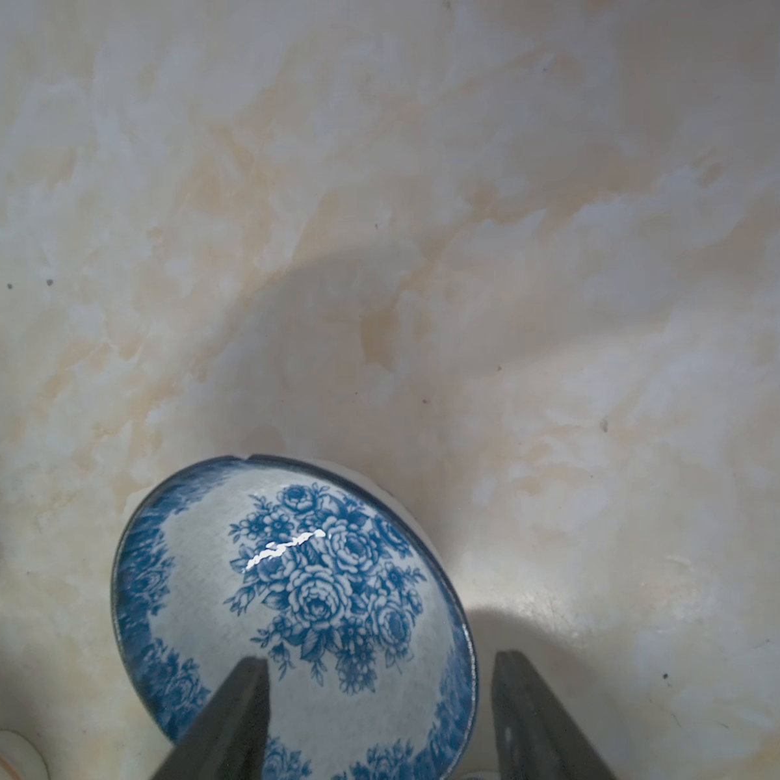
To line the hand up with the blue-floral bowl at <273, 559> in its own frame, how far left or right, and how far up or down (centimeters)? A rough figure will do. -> 4 centimeters to the left / 3 centimeters down.
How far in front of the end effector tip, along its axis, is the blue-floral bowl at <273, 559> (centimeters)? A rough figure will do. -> 5 centimeters forward.
